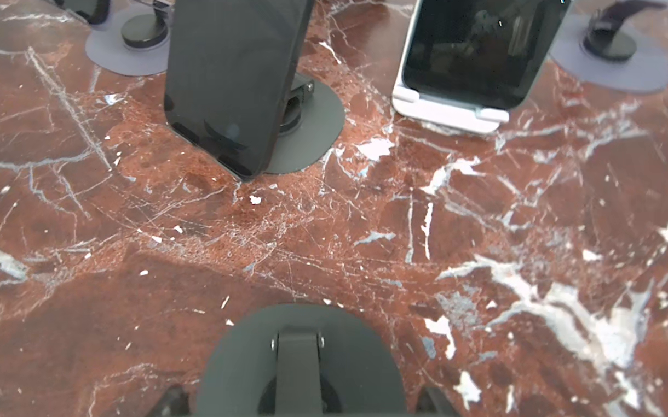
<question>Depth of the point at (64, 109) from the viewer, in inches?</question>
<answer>8.7</answer>
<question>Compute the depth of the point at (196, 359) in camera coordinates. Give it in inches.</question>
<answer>6.1</answer>
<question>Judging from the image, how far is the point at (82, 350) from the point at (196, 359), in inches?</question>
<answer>2.0</answer>
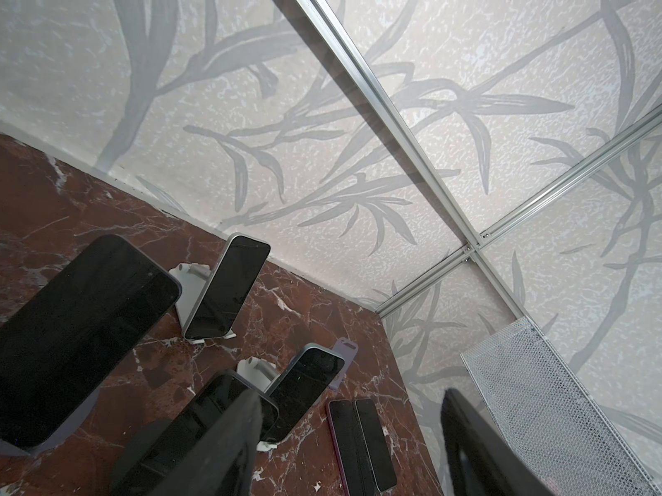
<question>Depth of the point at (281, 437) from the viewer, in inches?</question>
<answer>15.2</answer>
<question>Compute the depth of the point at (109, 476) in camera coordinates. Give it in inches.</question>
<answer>10.7</answer>
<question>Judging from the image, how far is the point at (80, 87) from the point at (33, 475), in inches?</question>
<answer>16.6</answer>
